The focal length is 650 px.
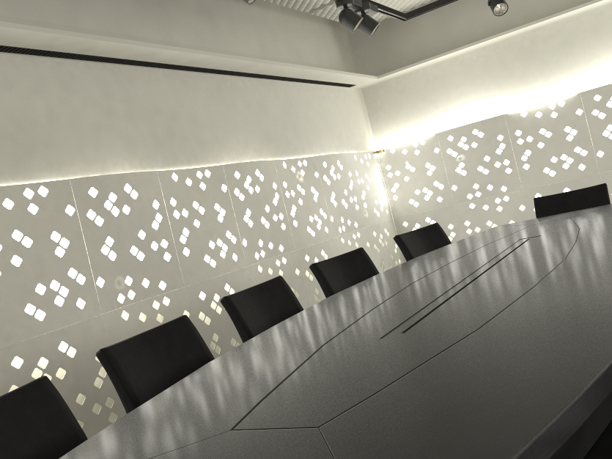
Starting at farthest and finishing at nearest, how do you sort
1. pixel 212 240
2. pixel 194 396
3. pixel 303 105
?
pixel 303 105, pixel 212 240, pixel 194 396

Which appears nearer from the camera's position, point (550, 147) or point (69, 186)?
point (69, 186)

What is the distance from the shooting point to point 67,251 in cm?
293

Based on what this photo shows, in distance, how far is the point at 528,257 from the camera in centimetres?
232

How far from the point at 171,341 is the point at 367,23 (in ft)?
7.52

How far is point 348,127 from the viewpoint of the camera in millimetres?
5807

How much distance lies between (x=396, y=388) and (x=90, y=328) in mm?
2131

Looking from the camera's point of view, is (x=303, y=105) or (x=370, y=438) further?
(x=303, y=105)

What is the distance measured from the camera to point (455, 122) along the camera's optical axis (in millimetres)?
5817

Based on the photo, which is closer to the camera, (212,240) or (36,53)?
(36,53)

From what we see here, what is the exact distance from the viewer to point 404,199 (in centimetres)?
600

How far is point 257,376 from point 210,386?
0.37ft

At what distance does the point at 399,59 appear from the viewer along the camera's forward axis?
5990 millimetres

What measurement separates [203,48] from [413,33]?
244 cm

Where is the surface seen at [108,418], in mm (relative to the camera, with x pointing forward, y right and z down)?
(3022, -920, 880)

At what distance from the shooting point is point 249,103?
4.53 m

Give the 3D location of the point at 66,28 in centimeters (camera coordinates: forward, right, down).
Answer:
(324, -121, -102)

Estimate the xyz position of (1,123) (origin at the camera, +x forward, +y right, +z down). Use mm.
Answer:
(2822, -1347, -468)

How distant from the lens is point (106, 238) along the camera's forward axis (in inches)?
123

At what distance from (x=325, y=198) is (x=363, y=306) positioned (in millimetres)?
3004

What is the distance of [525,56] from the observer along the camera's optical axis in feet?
17.9

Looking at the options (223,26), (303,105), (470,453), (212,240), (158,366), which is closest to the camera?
(470,453)

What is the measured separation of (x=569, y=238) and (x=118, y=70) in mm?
2425
